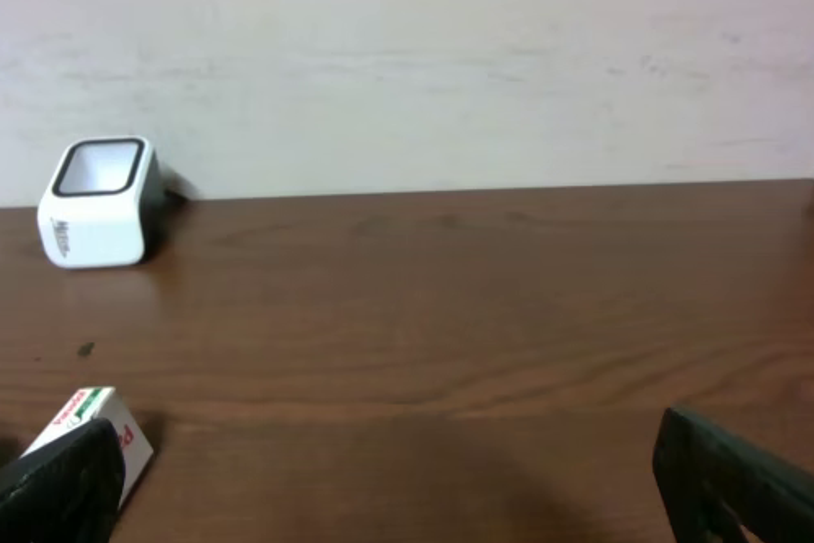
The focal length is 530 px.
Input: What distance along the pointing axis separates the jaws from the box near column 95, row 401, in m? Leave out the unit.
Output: 0.140
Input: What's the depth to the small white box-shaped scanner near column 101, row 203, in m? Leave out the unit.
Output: 0.459
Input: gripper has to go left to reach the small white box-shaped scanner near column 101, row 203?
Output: yes
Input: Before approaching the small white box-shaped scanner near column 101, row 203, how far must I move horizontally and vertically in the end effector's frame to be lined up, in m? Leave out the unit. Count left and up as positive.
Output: 0.244, -0.067
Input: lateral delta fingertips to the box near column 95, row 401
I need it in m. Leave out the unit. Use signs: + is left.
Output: 0.143
